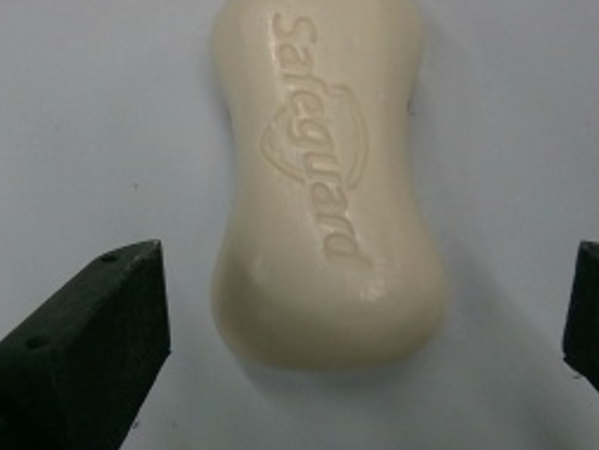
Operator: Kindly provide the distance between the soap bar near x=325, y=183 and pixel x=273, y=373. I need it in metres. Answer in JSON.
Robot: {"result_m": 0.050}
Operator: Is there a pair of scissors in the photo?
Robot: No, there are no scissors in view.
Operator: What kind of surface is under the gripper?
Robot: It is a plain, smooth surface that looks light grey or white.
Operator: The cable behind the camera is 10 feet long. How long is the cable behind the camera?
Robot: 10 feet
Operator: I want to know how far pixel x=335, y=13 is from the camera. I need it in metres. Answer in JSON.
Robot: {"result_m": 0.111}
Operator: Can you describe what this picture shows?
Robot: A cream-colored bar of Safeguard soap lies on a plain pale surface between the two dark jaws of a gripper.
